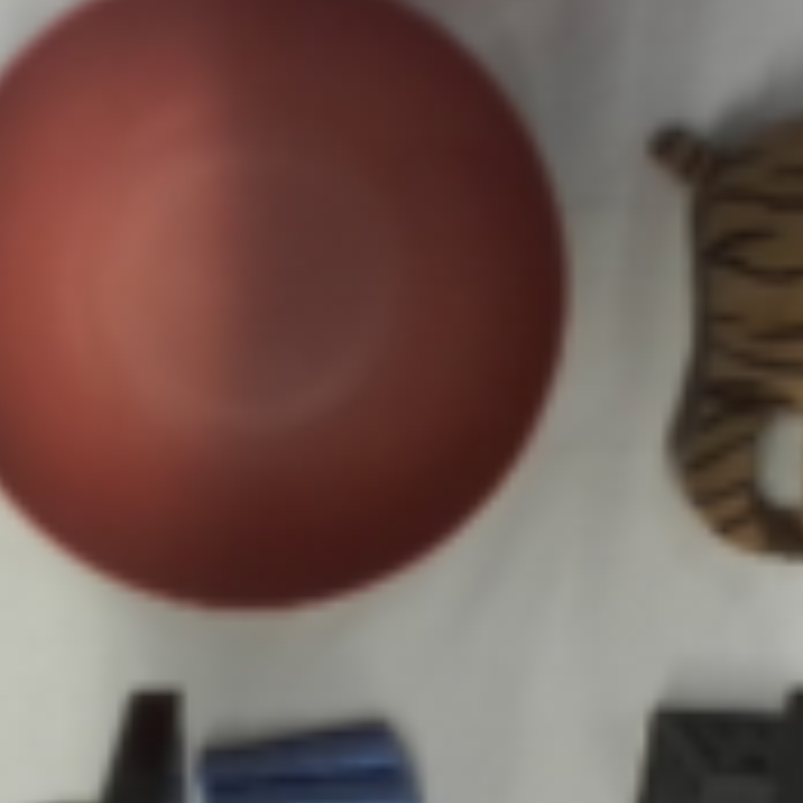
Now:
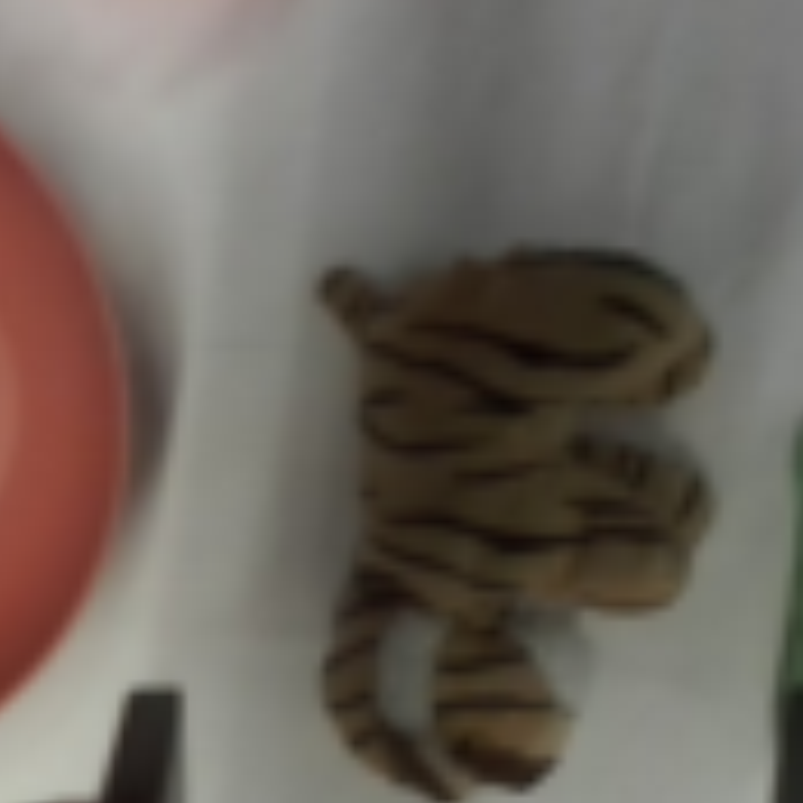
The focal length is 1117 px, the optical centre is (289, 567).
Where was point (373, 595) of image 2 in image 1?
[735, 401]
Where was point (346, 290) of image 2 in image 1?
[682, 148]
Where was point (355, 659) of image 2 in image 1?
[731, 455]
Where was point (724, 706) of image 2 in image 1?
out of view
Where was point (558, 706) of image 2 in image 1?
out of view
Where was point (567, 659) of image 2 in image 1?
out of view
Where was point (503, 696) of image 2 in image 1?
out of view
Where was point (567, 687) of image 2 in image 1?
out of view
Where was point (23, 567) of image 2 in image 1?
[425, 414]
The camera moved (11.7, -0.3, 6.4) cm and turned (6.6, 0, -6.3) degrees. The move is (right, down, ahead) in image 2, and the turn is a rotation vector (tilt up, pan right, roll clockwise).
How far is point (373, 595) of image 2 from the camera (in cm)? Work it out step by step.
Same point in image 1: (735, 401)
Lens distortion: small
With the camera's turn undone = (735, 401) rotated by (-6.6, 0, 6.3) degrees = (740, 580)
Parallax in x = 740 - 373 = 367 px
Pixels from centre = 740 - 289 = 451 px
Depth = (focal length · move right - pixels from centre · move ahead) / parallax = (1117 · 11.7 - 451 · 6.4) / 367 = (13068.9 - 2886.4) / 367 = 10182.5 / 367 = 27.7 cm
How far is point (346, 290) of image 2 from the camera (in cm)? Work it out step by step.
Same point in image 1: (682, 148)
Lens distortion: small
With the camera's turn undone = (682, 148) rotated by (-6.6, 0, 6.3) degrees = (704, 332)
Parallax in x = 704 - 346 = 358 px
Pixels from centre = 704 - 289 = 415 px
Depth = (focal length · move right - pixels from centre · move ahead) / parallax = (1117 · 11.7 - 415 · 6.4) / 358 = (13068.9 - 2656) / 358 = 10412.9 / 358 = 29.1 cm
